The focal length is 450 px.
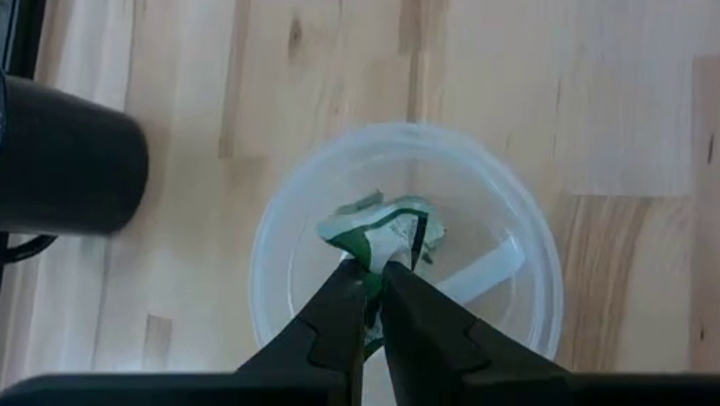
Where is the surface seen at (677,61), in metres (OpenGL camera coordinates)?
(0.111, 0.049, -0.162)

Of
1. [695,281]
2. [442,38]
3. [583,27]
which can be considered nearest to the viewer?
[695,281]

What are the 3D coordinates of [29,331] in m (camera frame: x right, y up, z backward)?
(-0.250, -0.097, -0.320)

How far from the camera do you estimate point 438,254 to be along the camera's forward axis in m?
0.19

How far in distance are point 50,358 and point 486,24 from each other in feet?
1.15

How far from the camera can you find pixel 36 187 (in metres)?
0.22

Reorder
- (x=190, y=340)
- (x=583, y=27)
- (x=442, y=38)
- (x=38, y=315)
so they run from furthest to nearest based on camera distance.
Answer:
1. (x=38, y=315)
2. (x=190, y=340)
3. (x=442, y=38)
4. (x=583, y=27)

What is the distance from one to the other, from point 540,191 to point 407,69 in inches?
3.18

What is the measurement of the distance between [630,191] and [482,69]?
74 millimetres

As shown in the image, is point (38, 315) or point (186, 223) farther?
point (38, 315)

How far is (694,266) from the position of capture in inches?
6.02

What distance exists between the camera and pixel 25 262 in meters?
0.34

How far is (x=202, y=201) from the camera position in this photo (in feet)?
0.84

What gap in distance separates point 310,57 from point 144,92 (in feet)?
0.44

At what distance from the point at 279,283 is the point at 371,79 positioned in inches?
4.27

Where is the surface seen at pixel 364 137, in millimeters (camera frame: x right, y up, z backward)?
(1, 22, -155)

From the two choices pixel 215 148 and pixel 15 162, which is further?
pixel 215 148

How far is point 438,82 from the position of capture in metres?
0.20

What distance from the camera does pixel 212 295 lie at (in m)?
0.24

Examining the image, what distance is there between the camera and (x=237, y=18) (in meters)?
0.26

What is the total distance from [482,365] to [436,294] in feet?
0.08

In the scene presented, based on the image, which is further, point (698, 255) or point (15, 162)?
point (15, 162)

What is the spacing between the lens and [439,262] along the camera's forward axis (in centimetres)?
19.0
